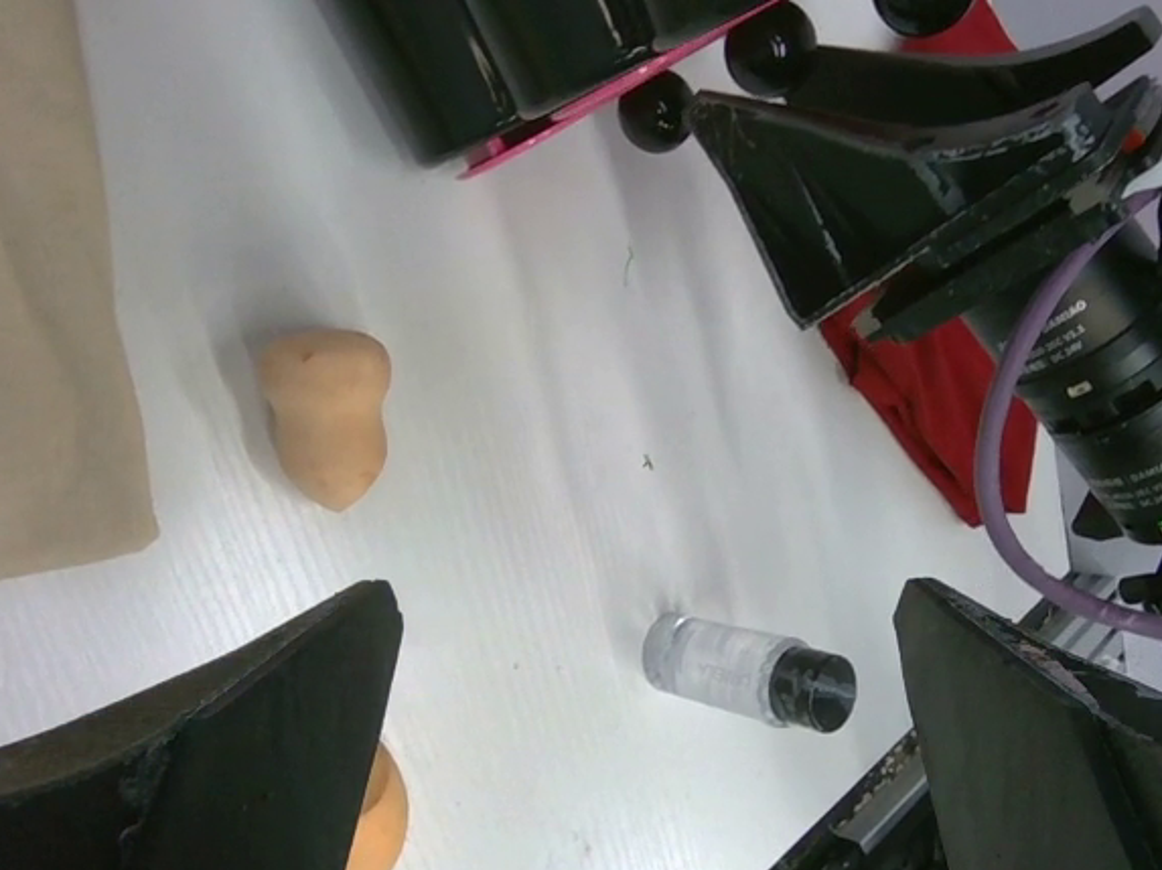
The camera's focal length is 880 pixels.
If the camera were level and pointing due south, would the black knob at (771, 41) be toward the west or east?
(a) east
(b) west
(b)
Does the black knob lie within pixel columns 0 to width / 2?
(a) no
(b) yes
(a)
